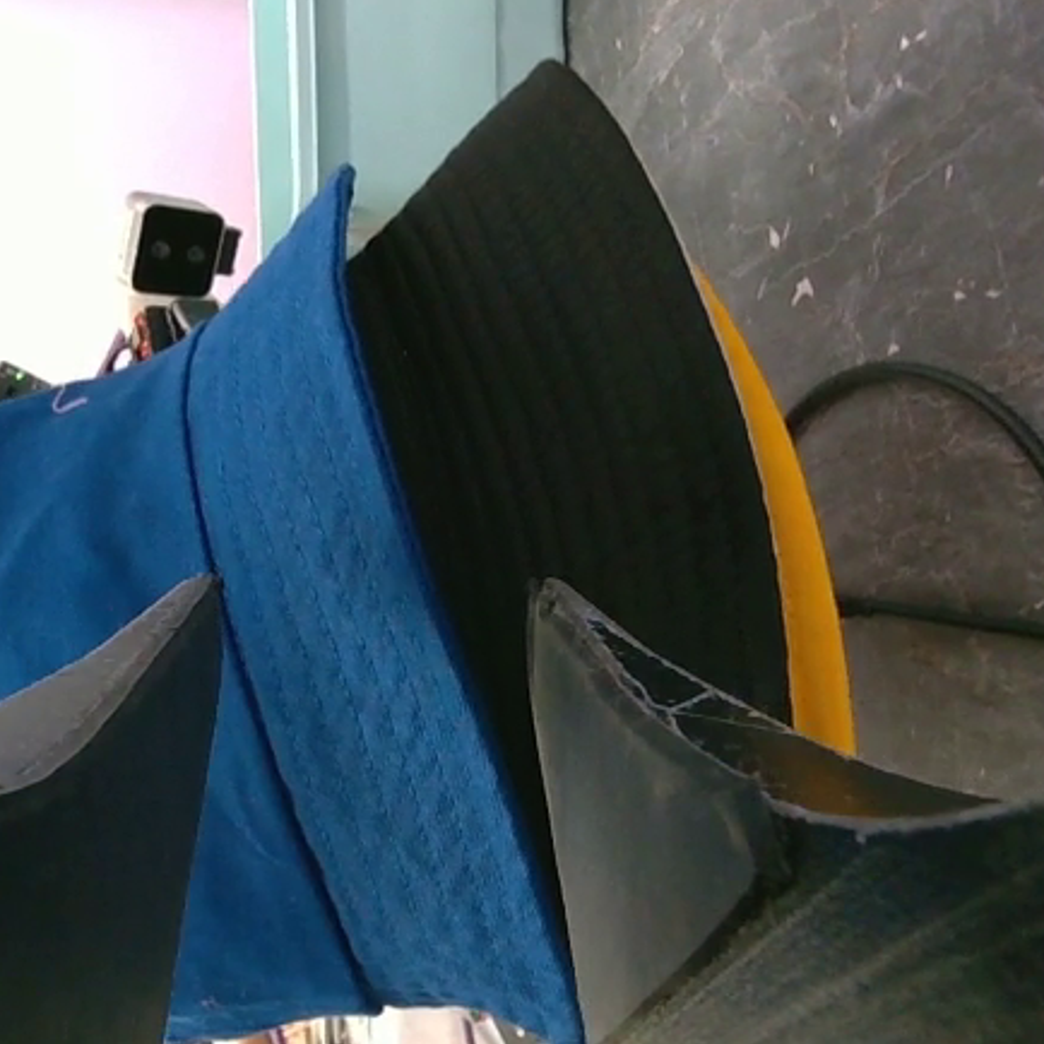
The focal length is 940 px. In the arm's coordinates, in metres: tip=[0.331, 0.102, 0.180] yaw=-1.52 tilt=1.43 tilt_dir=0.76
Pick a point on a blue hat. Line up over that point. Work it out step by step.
Blue hat: pixel (374, 874)
Spot straight below the gripper: (764, 591)
Error right in the picture ≈ -0.031 m
Error up in the picture ≈ -0.059 m
Picture right, in the arm's axes = (cos(yaw), sin(yaw)) = (cos(-1.52), sin(-1.52)) = (0.051, -0.999)
Picture up, in the arm's axes = (-sin(yaw), cos(yaw)) = (0.999, 0.051)
Move = error right * picture right + error up * picture up = -0.031 * (0.051, -0.999) + (-0.059) * (0.999, 0.051) = (-0.061, 0.028) m
Target = tip + move = (0.331, 0.102) + (-0.061, 0.028) = (0.270, 0.130) m
Distance to move = sqrt((-0.061)^2 + 0.028^2) = 0.067 m
Lined up before moving (within 0.02 m)? 0.067 >= 0.02, so no
